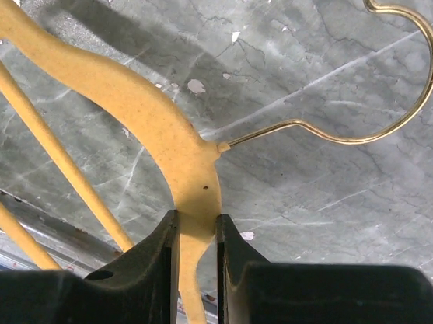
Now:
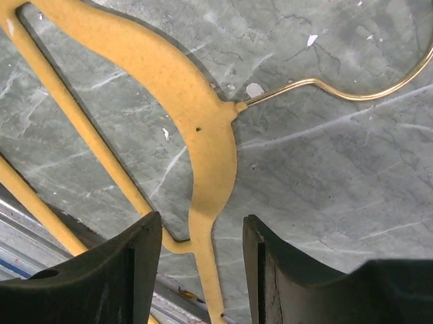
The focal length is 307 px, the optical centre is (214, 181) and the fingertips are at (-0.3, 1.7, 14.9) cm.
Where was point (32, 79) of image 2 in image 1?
[2, 97]
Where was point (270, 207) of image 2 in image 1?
[231, 190]
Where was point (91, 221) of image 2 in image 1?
[75, 219]
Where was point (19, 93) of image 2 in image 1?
out of view
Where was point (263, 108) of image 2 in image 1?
[206, 100]
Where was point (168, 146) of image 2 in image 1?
[130, 143]
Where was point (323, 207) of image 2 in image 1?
[277, 184]
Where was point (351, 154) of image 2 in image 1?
[292, 133]
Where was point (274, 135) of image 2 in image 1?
[221, 124]
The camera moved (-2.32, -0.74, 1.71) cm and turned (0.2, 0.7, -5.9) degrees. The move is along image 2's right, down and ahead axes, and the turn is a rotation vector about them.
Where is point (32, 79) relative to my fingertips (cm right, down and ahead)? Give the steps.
In image 1: (2, 97)
Lens distortion: small
Corrected for the turn = (2, 97) rotated by (-0.2, -0.7, 5.9) degrees = (6, 76)
Parallax in x = 6 - 32 = -26 px
Pixels from centre = 6 - 214 = -208 px
Depth = (focal length * move right - pixels from centre * move ahead) / parallax = (307 * (-2.32) - (-208) * 1.71) / (-26) = (-712.24 - (-355.68)) / (-26) = -356.56 / (-26) = 13.7 cm
Right of the camera = (x - centre x) * depth / focal length = (32 - 214) * 13.7 / 307 = -8.1 cm
Down from the camera = (y - centre y) * depth / focal length = (79 - 181) * 13.7 / 307 = -4.6 cm
From the fingertips = (right, down, depth) - fingertips = (-8.1, -4.6, 13.7) - (-0.3, 1.7, 14.9) = (-7.8, -6.3, -1.2) cm
Between the fingers? no
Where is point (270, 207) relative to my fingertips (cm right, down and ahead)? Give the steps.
In image 1: (231, 190)
Lens distortion: small
Corrected for the turn = (231, 190) rotated by (-0.2, -0.7, 5.9) degrees = (226, 193)
Parallax in x = 226 - 270 = -44 px
Pixels from centre = 226 - 214 = 12 px
Depth = (focal length * move right - pixels from centre * move ahead) / parallax = (307 * (-2.32) - 12 * 1.71) / (-44) = (-712.24 - 20.52) / (-44) = -732.76 / (-44) = 16.7 cm
Right of the camera = (x - centre x) * depth / focal length = (270 - 214) * 16.7 / 307 = 3.0 cm
Down from the camera = (y - centre y) * depth / focal length = (207 - 181) * 16.7 / 307 = 1.4 cm
From the fingertips = (right, down, depth) - fingertips = (3.0, 1.4, 16.7) - (-0.3, 1.7, 14.9) = (3.3, -0.3, 1.8) cm
Between the fingers? maybe
